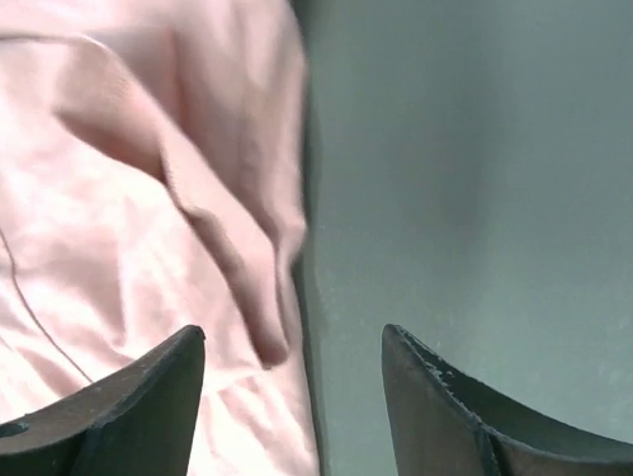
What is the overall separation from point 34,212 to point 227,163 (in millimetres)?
114

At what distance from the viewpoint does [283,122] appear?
19.3 centimetres

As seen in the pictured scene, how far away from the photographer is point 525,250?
17.4 cm

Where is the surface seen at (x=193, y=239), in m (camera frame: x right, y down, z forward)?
(-0.050, 0.001, 0.201)

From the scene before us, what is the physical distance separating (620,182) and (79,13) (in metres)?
0.219

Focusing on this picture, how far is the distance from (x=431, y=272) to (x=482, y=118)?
57 mm

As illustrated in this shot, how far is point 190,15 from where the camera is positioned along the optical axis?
19.2 cm

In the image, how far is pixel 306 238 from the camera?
20.5cm

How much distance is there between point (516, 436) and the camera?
0.234 feet

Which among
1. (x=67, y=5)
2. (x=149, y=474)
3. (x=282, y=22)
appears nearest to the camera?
(x=149, y=474)

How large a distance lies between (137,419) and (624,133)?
160 millimetres

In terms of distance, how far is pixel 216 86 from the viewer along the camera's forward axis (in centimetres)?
19.4

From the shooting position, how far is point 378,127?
0.185 m

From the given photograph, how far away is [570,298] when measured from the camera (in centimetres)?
17.2

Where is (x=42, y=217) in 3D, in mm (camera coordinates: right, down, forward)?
(-136, -10, 243)

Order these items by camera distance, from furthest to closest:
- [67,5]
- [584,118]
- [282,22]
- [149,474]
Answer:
[67,5] → [282,22] → [584,118] → [149,474]

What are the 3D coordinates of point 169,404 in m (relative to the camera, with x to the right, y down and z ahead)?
(-0.032, 0.036, 0.105)

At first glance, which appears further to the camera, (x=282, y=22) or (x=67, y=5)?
(x=67, y=5)

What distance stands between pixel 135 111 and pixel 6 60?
0.274 feet

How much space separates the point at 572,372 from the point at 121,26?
0.220m

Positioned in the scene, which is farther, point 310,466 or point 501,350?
point 310,466

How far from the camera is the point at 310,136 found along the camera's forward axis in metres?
0.196
